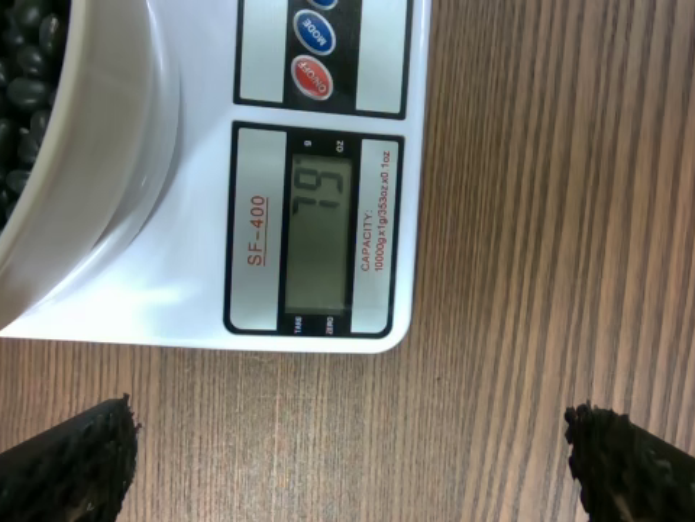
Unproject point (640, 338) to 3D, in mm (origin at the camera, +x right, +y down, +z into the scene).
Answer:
(113, 30, 176)

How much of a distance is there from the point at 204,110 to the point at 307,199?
42 millimetres

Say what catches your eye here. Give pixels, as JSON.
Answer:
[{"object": "bowl", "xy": [118, 173]}]

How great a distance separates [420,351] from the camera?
17.7 centimetres

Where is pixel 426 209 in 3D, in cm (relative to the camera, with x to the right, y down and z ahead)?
(2.9, -1.9, 17.2)

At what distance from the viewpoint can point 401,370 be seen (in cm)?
17.7

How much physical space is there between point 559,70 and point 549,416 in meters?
0.131

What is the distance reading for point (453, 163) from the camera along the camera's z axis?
0.562 feet

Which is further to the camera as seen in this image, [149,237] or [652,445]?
[149,237]

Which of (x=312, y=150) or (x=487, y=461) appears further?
(x=487, y=461)

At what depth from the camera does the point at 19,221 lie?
0.071 meters

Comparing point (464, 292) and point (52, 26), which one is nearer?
point (52, 26)

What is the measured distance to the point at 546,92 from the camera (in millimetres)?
169

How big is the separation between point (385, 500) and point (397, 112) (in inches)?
5.68

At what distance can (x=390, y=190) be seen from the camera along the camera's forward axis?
0.512 feet

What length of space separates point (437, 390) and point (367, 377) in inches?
1.09

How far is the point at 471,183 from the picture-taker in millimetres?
172

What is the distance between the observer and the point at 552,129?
17.0 centimetres
